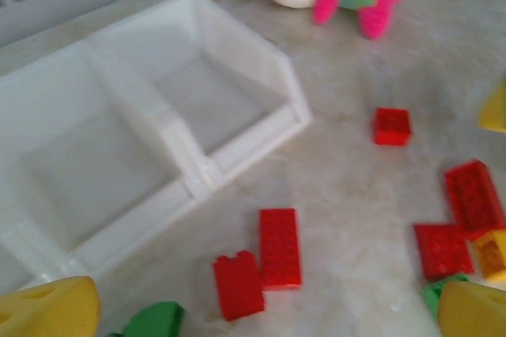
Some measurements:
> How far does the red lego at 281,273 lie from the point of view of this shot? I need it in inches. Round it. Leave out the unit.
10
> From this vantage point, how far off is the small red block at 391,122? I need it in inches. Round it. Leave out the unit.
13
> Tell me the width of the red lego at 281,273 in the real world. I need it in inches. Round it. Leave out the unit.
1
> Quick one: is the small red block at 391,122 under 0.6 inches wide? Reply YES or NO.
NO
